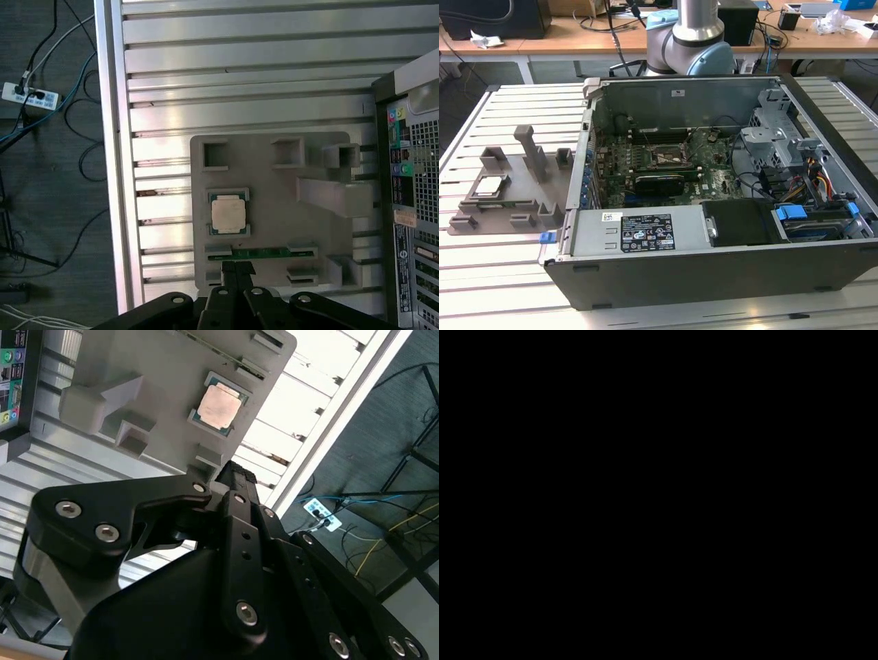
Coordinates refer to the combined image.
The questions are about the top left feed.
As the crow flies, the cpu seen at [228, 213] to the grey fixture tray seen at [274, 228] is 7cm.
The distance between the camera and the surface at [288, 198] comes out to 37cm.
In the depth comparison of the grey fixture tray seen at [274, 228] and the surface at [65, 171], the closer one is the grey fixture tray seen at [274, 228].
Seen from the camera, the tabletop seen at [261, 69] lies at a depth of 37cm.
